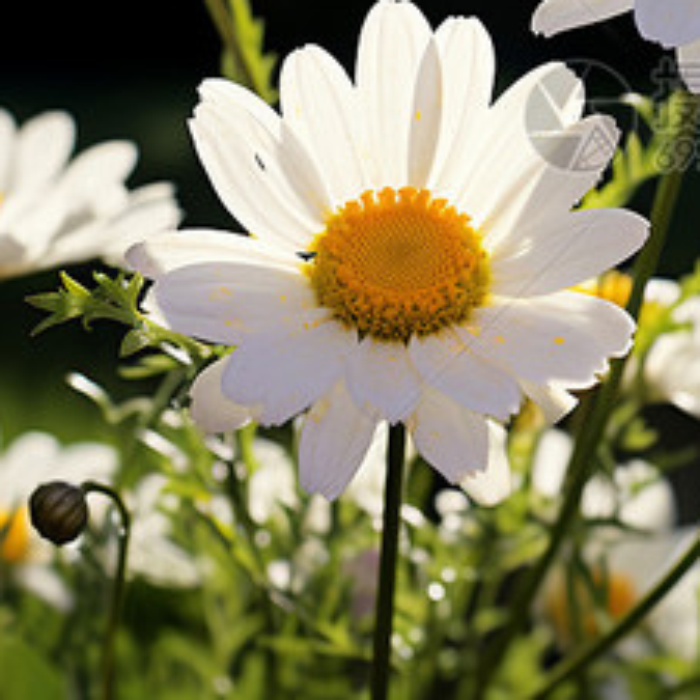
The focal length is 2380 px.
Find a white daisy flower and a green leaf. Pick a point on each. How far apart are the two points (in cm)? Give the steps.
White daisy flower: at (396, 250), depth: about 22.7 cm
Green leaf: at (119, 312), depth: about 21.9 cm
Offset in the image plane: about 2.5 cm
Depth offset = 22.7 - 21.9 = 0.8 cm
Distance = sqrt(offset in the image plane^2 + depth offset^2) = sqrt(2.5^2 + 0.8^2) = 2.6 cm
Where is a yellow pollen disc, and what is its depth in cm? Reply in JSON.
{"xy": [399, 266], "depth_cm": 22.5}
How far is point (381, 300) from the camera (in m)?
0.222
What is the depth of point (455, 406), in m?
0.218
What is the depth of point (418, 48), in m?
0.233
